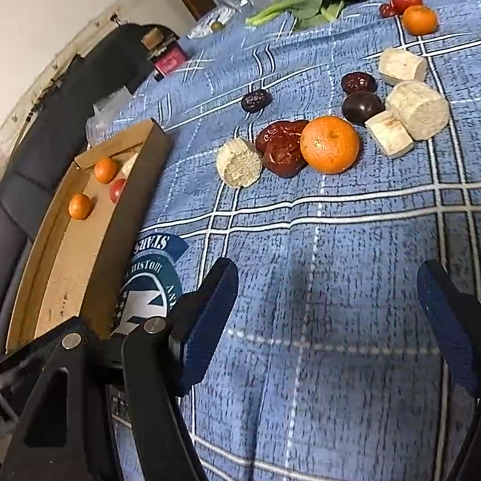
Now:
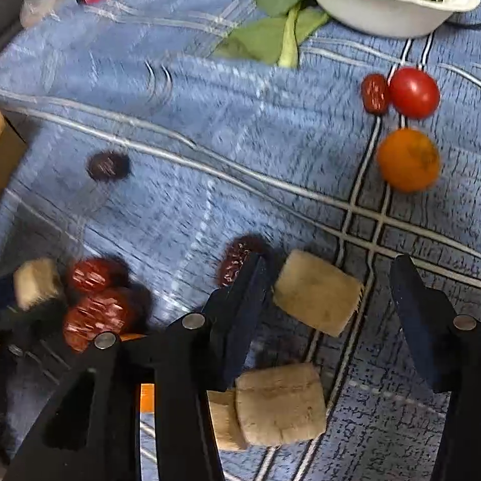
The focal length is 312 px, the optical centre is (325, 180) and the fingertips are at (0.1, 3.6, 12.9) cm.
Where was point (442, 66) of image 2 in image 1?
out of view
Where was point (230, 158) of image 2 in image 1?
[331, 62]
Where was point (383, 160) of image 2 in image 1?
[408, 27]
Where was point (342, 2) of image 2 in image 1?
out of view
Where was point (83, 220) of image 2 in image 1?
[249, 130]
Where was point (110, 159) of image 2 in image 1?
[257, 93]
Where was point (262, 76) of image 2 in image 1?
[327, 27]
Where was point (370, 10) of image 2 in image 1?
out of view
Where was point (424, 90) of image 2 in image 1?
out of view
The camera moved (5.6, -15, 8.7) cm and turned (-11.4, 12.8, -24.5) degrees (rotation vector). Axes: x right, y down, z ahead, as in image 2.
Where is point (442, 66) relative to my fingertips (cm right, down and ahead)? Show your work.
Same point in image 1: out of view, so can't triangulate
Estimated depth ≈ 20.7 cm
Right of the camera ≈ 8.6 cm
Down from the camera ≈ -8.4 cm
From the fingertips = (right, down, depth) − fingertips = (8.6, -8.4, 20.7) − (0.1, 3.6, 12.9) = (8.5, -12.0, 7.8) cm
If I closed now, would that point be between the fingertips? no
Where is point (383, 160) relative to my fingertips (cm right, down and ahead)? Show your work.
Same point in image 1: (408, 27)
Lens distortion: too large to triangulate
Estimated depth ≈ 15.3 cm
Right of the camera = (x − centre x) × depth / focal length = (383 − 325) × 15.3 / 312 = 2.8 cm
Down from the camera = (y − centre y) × depth / focal length = (160 − 180) × 15.3 / 312 = -1.0 cm
From the fingertips = (right, down, depth) − fingertips = (2.8, -1.0, 15.3) − (0.1, 3.6, 12.9) = (2.7, -4.6, 2.4) cm
If I closed now, would that point be between the fingertips? no
